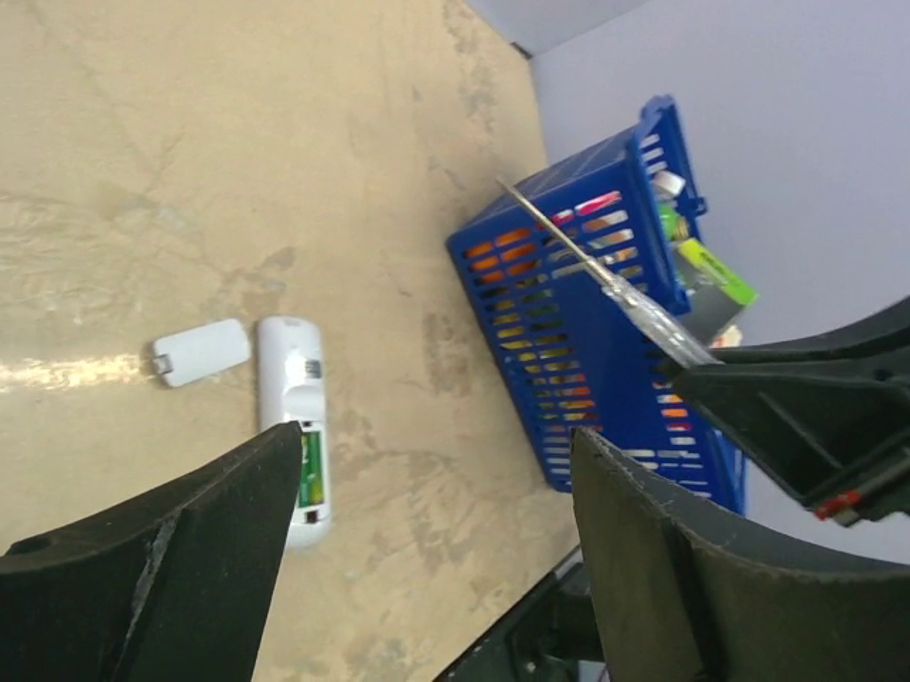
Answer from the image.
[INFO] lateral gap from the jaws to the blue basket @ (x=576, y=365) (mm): right by 122
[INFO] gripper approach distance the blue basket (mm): 271
